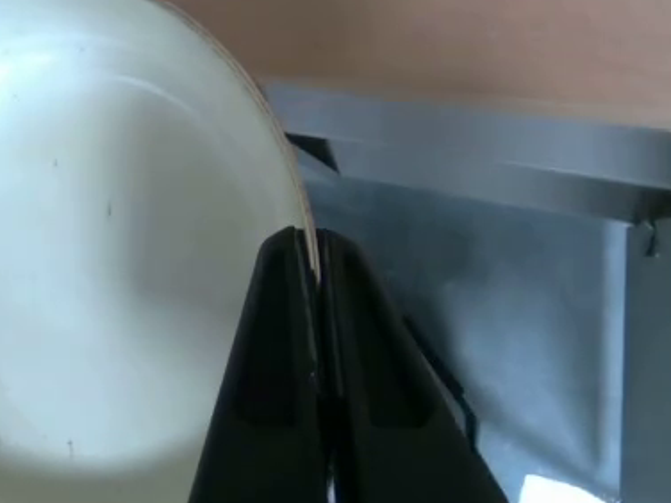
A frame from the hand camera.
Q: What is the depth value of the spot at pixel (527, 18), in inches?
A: 6.2 inches
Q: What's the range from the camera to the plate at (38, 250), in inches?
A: 5.9 inches
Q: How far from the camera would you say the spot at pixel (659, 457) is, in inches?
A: 23.4 inches
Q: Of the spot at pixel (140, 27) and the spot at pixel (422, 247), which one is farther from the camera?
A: the spot at pixel (422, 247)
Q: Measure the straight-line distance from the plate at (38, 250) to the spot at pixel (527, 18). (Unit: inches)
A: 5.6 inches
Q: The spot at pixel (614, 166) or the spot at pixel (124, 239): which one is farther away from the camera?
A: the spot at pixel (614, 166)
